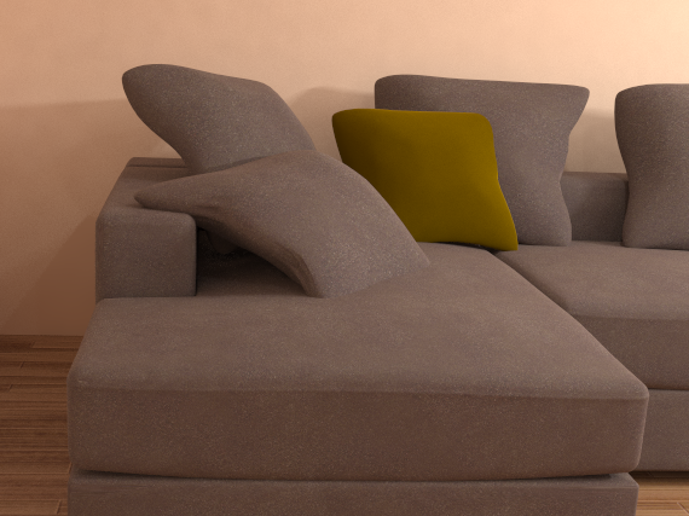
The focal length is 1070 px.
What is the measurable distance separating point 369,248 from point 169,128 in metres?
0.80

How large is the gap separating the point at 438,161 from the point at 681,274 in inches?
33.8

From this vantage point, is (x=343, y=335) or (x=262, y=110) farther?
(x=262, y=110)

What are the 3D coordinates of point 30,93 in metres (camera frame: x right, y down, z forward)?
(-1.19, -0.62, 4.07)

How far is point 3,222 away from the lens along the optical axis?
4.15 m

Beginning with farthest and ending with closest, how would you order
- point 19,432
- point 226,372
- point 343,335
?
point 19,432 > point 343,335 > point 226,372

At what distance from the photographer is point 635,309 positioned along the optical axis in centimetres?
300

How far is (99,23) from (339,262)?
1.79m

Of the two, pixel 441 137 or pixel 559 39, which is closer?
pixel 441 137

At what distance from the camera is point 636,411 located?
2353 millimetres

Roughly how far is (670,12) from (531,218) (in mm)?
1175

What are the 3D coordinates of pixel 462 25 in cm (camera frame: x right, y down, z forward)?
(45, -89, 422)

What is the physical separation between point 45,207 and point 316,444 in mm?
2271

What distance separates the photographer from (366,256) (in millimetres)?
2901

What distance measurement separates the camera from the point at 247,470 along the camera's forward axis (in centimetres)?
227

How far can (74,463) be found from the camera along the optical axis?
2.23 metres

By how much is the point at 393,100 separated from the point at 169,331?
179cm

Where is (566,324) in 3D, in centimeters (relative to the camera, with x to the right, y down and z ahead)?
(56, 17, 271)

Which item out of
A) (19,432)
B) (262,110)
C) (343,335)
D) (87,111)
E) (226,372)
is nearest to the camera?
(226,372)

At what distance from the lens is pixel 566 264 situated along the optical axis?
3.41m

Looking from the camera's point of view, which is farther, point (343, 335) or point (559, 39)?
point (559, 39)

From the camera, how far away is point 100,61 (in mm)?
4074

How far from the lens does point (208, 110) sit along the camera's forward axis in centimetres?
331
